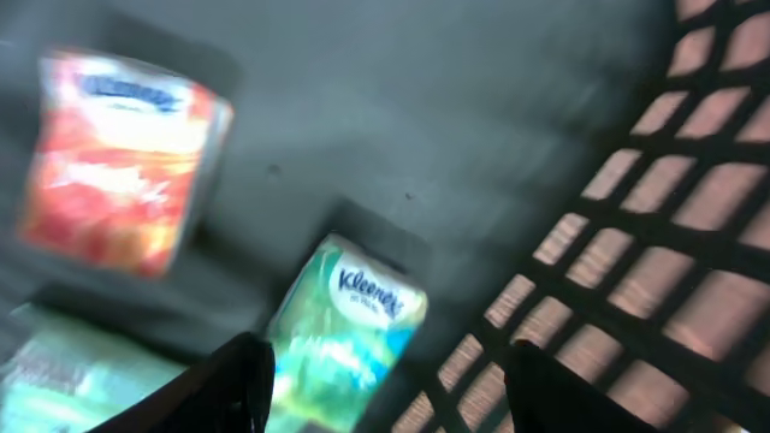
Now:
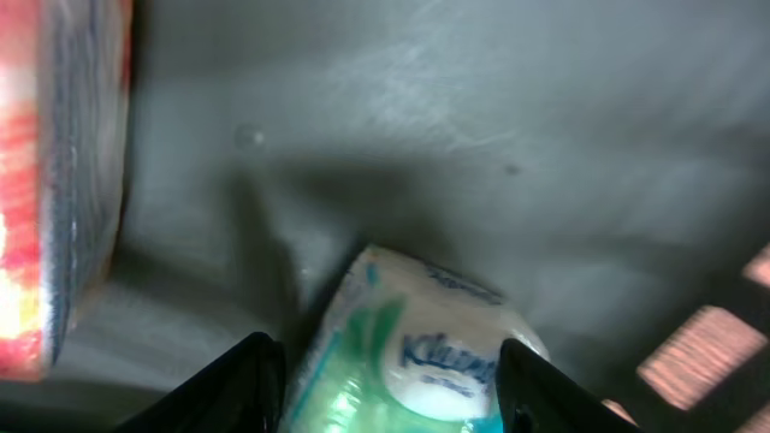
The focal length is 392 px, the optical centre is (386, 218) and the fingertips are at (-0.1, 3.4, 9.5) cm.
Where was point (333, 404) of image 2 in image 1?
[303, 306]
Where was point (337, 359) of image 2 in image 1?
[306, 282]
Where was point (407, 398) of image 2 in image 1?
[341, 306]
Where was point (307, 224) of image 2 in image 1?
[297, 221]
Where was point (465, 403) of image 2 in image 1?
[373, 314]
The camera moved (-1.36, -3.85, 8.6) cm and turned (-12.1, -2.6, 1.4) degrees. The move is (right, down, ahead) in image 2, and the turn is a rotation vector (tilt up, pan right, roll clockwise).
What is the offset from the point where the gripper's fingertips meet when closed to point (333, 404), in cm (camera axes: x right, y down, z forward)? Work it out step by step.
Same point in image 1: (303, 306)
Lens distortion: small
Corrected for the turn = (303, 306) rotated by (12.1, 2.6, -1.4) degrees = (324, 223)
Shift in y = 223 - 404 = -181 px
Pixels from centre = 223 - 218 = 5 px
Depth = (focal length * move down - pixels from centre * move ahead) / shift = (392 * (-3.85) - 5 * 8.6) / (-181) = (-1509.2 - 43) / (-181) = -1552.2 / (-181) = 8.6 cm
Right of the camera = (x - centre x) * depth / focal length = (333 - 386) * 8.6 / 392 = -1.2 cm
Down from the camera = (y - centre y) * depth / focal length = (404 - 218) * 8.6 / 392 = 4.1 cm
Offset = (right, down, depth) - fingertips = (-1.2, 4.1, 8.6) - (-0.1, 3.4, 9.5) = (-1.1, 0.7, -0.9) cm
Is that point where the fingertips would close? yes
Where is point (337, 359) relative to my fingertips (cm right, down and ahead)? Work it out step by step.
Same point in image 1: (306, 282)
Lens distortion: small
Corrected for the turn = (306, 282) rotated by (12.1, 2.6, -1.4) degrees = (326, 200)
Shift in y = 200 - 359 = -159 px
Pixels from centre = 200 - 218 = -18 px
Depth = (focal length * move down - pixels from centre * move ahead) / shift = (392 * (-3.85) - (-18) * 8.6) / (-159) = (-1509.2 - (-154.8)) / (-159) = -1354.4 / (-159) = 8.5 cm
Right of the camera = (x - centre x) * depth / focal length = (337 - 386) * 8.5 / 392 = -1.1 cm
Down from the camera = (y - centre y) * depth / focal length = (359 - 218) * 8.5 / 392 = 3.1 cm
Offset = (right, down, depth) - fingertips = (-1.1, 3.1, 8.5) - (-0.1, 3.4, 9.5) = (-1.0, -0.3, -1.0) cm
Is that point where the fingertips would close? yes
